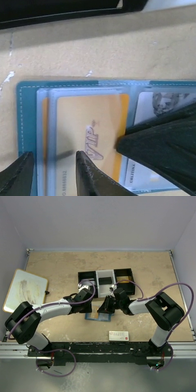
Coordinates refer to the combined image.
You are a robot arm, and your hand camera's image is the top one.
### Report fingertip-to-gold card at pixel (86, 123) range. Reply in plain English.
I estimate 3.6 centimetres.

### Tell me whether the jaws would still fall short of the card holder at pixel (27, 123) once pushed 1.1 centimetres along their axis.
Yes

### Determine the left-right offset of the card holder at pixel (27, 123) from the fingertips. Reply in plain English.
Around 1.9 centimetres left.

